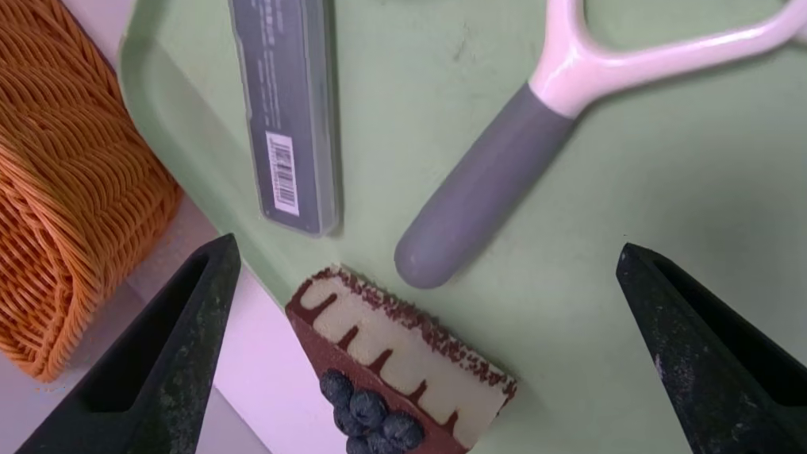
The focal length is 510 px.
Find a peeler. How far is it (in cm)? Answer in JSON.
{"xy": [583, 71], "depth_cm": 13.0}
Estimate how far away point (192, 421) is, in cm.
9.1
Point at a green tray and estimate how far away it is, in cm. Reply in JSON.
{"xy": [728, 167], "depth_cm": 13.5}
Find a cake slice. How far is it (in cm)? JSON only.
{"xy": [417, 393], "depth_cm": 19.6}
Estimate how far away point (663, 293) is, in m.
0.10
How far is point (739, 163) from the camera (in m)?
0.13
